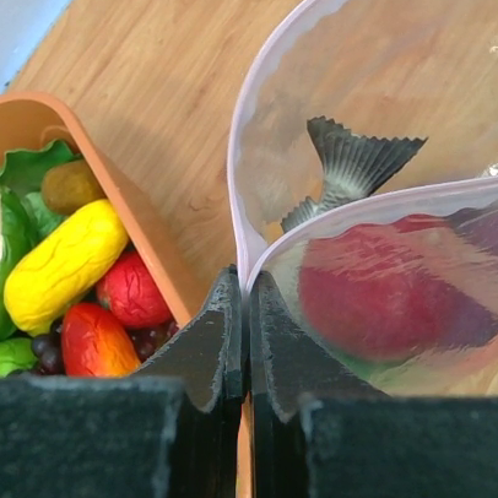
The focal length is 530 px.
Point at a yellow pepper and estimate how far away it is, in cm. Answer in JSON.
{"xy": [53, 276], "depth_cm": 38.8}
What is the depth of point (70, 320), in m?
0.391
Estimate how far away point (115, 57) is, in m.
0.630
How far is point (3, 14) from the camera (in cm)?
65.0
